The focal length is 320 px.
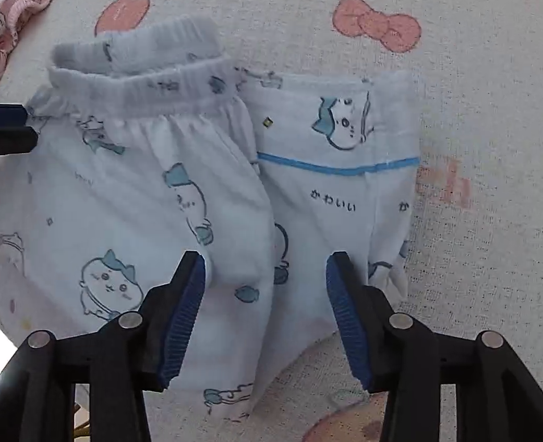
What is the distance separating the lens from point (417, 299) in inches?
6.05

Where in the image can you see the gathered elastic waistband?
(139, 83)

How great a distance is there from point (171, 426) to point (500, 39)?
34.3 centimetres

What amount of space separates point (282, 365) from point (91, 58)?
0.672 feet

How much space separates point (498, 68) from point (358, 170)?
0.453 ft

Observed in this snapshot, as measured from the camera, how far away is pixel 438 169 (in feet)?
0.53

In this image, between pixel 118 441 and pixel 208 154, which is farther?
pixel 208 154

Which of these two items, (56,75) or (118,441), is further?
(56,75)

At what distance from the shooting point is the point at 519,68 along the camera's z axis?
154mm

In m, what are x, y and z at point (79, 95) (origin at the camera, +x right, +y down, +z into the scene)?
(-0.116, -0.072, 0.157)

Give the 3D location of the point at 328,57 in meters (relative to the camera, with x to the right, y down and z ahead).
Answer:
(0.037, -0.102, 0.181)

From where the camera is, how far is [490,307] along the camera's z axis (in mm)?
144

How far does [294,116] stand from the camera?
15.1 centimetres

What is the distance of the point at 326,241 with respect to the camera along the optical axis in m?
0.14

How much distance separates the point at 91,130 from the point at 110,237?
66 millimetres

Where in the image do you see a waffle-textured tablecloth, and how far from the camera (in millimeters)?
(499, 281), 145 millimeters

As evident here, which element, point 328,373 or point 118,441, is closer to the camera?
point 118,441

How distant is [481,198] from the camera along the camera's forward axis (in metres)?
0.15

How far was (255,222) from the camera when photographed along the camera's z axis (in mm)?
142
